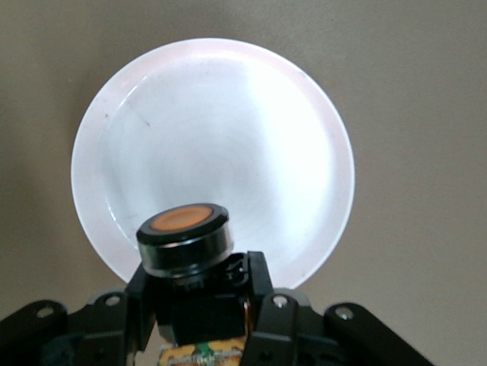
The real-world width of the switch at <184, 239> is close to 34 mm.
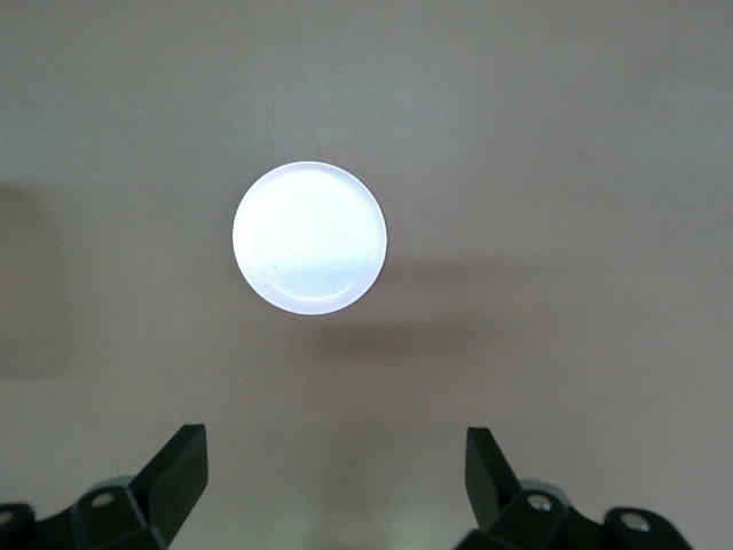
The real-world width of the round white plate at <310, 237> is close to 186 mm.
